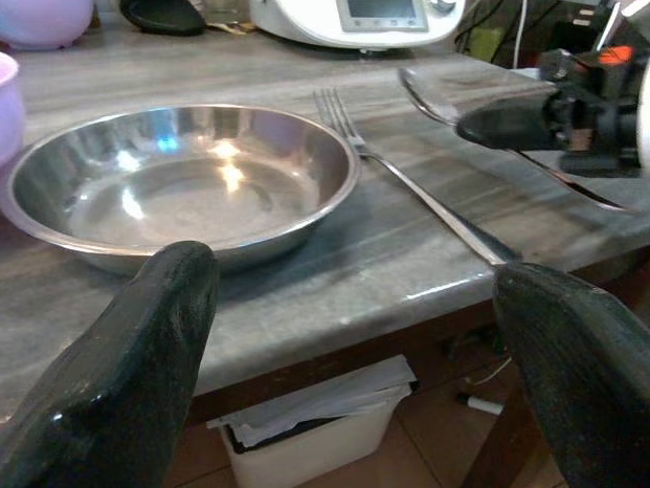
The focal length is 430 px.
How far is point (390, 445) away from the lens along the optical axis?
87.2 cm

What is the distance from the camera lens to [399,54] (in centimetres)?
54.4

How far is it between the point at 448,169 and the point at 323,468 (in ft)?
2.366

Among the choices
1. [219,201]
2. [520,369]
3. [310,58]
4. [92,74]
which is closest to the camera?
[520,369]

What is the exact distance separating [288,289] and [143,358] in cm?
11.9

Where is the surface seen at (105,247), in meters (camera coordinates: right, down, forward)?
(-0.077, 0.001, 0.148)

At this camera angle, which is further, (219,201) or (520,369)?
(219,201)

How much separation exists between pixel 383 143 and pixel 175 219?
0.523 ft

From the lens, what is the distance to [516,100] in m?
0.244

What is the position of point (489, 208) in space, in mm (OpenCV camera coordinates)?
(92, -20, 239)

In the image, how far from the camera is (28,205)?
0.578 ft

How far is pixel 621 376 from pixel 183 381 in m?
0.071

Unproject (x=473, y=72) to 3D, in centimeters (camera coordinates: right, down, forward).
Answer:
(17.1, -19.7, 48.8)

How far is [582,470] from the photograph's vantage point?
0.223 ft

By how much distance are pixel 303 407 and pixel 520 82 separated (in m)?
0.521

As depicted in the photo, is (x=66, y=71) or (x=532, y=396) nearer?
(x=532, y=396)

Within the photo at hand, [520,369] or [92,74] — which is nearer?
[520,369]

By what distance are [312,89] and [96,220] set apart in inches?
10.42

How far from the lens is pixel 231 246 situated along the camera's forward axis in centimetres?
15.9

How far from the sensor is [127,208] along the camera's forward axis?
0.700 feet

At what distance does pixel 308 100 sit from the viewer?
0.378 meters

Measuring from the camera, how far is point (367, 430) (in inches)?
30.43

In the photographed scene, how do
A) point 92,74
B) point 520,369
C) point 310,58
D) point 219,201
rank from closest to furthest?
point 520,369 < point 219,201 < point 92,74 < point 310,58
